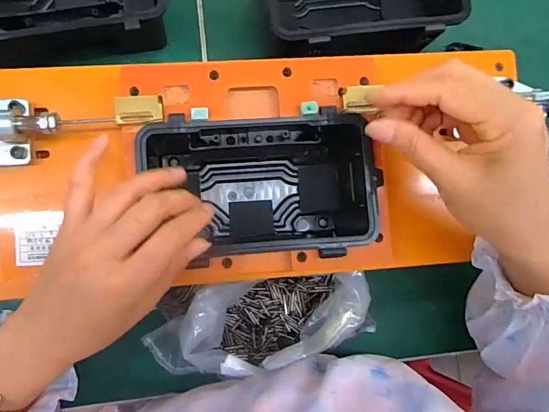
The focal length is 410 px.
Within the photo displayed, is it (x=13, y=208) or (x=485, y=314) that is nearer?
(x=13, y=208)

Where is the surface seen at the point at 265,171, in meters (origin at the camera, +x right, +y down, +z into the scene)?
(-0.009, -0.032, 0.384)

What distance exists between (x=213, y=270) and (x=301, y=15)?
0.28 metres

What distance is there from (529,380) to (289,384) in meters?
0.20

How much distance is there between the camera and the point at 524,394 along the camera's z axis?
36.2cm

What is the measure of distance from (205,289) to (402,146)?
0.20m

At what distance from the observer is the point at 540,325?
0.33 m

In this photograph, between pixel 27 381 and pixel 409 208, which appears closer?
pixel 27 381

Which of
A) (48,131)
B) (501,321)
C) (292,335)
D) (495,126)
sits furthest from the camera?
(292,335)

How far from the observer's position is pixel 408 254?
1.254ft

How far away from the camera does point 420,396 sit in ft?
1.00

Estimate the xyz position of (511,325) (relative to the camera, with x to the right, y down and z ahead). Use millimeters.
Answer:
(187, 95, 347)

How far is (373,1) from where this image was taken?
0.43 metres

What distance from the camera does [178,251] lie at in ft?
0.86

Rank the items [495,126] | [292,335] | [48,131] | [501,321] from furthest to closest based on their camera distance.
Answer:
[292,335] > [501,321] > [48,131] > [495,126]

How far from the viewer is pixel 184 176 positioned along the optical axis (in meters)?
0.30

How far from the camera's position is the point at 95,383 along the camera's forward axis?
13.97 inches

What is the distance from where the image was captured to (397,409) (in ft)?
0.94

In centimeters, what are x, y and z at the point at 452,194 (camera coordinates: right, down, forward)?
(10.9, -0.8, 26.5)

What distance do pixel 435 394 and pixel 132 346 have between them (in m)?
0.26

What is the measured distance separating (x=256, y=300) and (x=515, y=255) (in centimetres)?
22.0

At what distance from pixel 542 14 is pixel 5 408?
0.68 meters

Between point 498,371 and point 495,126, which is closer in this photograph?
point 495,126
